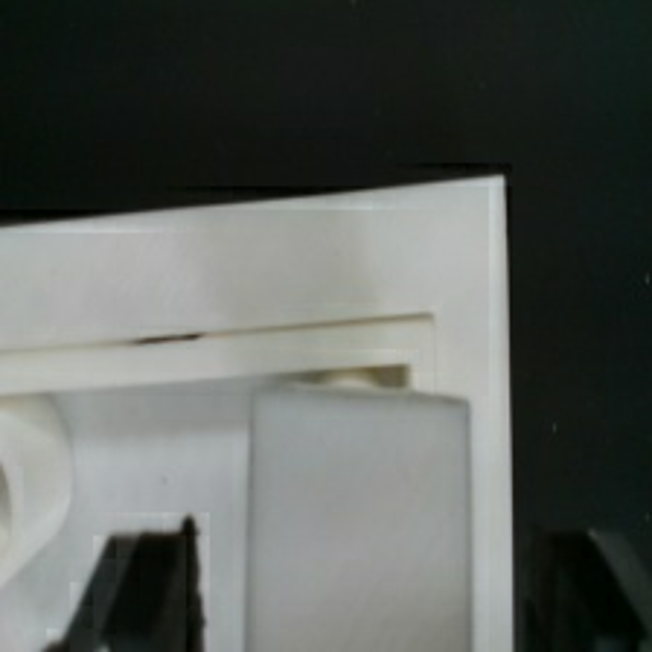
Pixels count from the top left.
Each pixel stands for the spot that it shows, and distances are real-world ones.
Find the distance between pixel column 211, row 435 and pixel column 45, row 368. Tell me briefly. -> Just about 5.1 cm.
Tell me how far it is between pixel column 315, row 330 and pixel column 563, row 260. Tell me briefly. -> Straight line: 8.7 cm.
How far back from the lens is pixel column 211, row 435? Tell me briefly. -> 16.0 cm or so.
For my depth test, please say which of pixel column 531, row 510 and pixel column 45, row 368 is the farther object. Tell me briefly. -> My answer is pixel column 531, row 510.
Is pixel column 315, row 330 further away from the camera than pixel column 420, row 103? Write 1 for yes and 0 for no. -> 0
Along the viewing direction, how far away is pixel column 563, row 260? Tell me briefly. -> That's 15.6 cm.
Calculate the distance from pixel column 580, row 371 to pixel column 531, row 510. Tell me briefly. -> My estimate is 3.2 cm.
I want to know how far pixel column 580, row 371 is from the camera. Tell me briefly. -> Maybe 15.7 cm.
